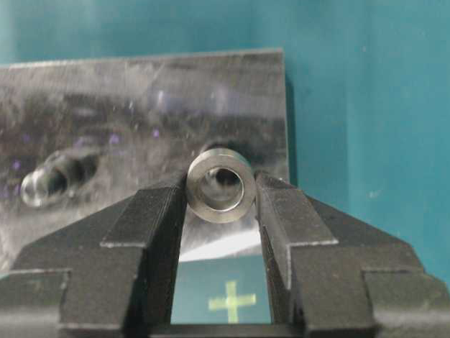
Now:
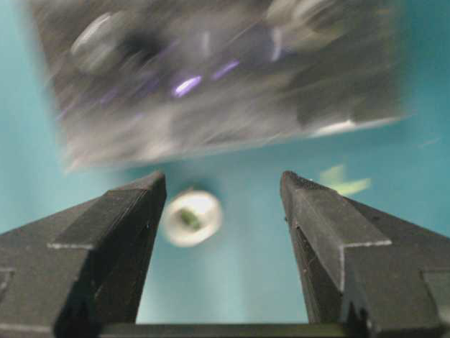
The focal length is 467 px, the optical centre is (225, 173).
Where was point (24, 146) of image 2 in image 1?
out of view
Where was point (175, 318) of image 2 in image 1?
out of view
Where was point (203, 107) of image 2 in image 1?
hidden
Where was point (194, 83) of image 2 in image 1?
hidden
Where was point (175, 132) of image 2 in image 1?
hidden
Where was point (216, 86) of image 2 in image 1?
hidden
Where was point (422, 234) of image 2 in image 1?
on the gripper
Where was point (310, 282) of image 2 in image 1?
on the gripper
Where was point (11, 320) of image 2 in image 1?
on the gripper
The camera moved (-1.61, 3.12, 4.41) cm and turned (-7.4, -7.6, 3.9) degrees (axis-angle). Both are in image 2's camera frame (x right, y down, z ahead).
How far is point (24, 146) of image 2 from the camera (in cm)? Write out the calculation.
In image 1: out of view, so can't triangulate
Depth ≈ 22.6 cm
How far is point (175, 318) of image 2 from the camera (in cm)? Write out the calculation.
In image 1: out of view, so can't triangulate
Depth ≈ 25.2 cm
